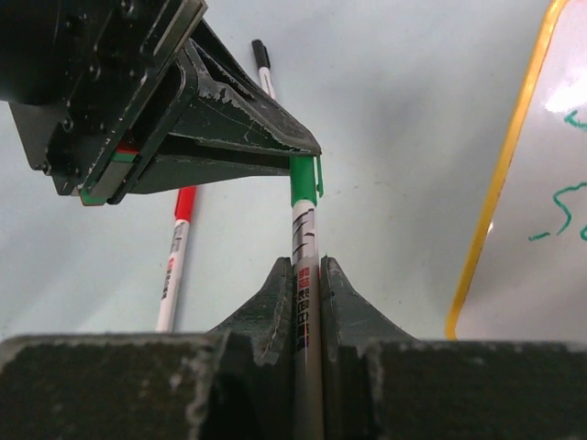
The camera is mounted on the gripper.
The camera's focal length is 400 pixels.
In the depth comparison of point (x=183, y=323) and point (x=229, y=159), the closer one is point (x=229, y=159).
The distance between the lens and point (x=65, y=24) is 10 centimetres.
Comparing point (x=340, y=261) and point (x=30, y=144), the more distant object is point (x=340, y=261).
Of point (x=157, y=285) and point (x=476, y=290), the more distant from the viewpoint is point (x=157, y=285).
A string stretched from point (x=476, y=290) to point (x=65, y=24) would measure 22 centimetres.
